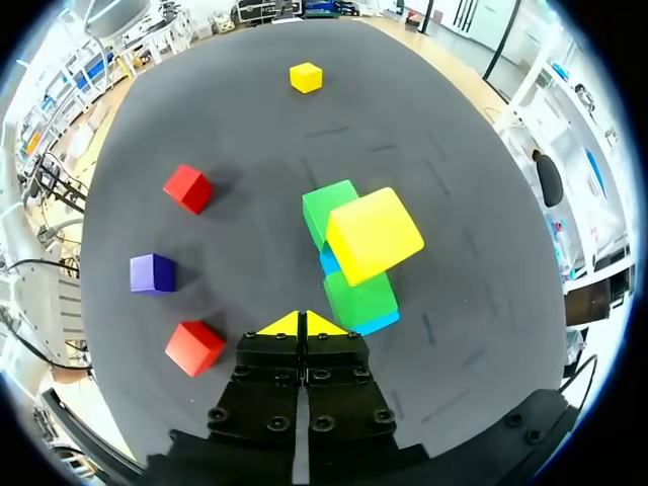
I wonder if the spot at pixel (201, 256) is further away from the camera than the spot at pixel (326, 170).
no
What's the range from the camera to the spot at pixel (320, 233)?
roughly 11.2 cm
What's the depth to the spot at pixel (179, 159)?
roughly 20.0 cm
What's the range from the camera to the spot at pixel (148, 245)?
roughly 16.9 cm
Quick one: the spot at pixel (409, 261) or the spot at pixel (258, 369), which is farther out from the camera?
the spot at pixel (409, 261)
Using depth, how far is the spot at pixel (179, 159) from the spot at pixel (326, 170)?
roughly 16.6 cm
